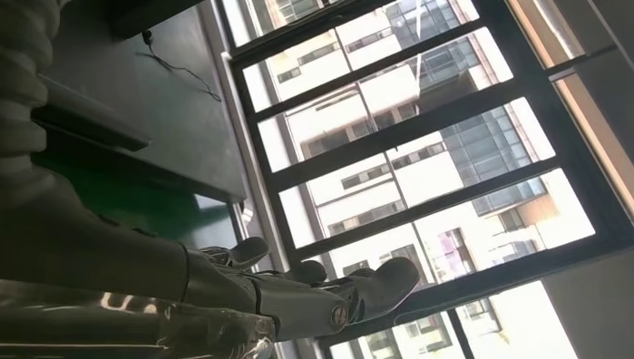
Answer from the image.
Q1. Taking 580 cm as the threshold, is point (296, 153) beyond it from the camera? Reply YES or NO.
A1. NO

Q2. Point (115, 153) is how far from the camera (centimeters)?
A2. 48.5 cm

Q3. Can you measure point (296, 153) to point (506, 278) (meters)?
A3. 2.032 m

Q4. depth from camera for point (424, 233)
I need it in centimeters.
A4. 323.2 cm

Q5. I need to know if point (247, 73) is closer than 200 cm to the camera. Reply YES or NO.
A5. NO

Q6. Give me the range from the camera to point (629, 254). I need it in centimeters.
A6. 281.8 cm

